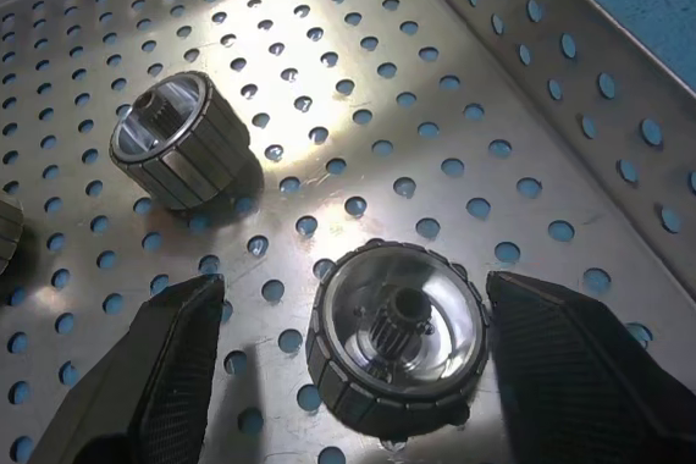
- need width of the roller at pixel (399,331)
Tell me briefly.
- About 1.4 in across.
- Camera-to-roller at pixel (399,331) range? Answer in a sentence.
- That's 3.7 in.
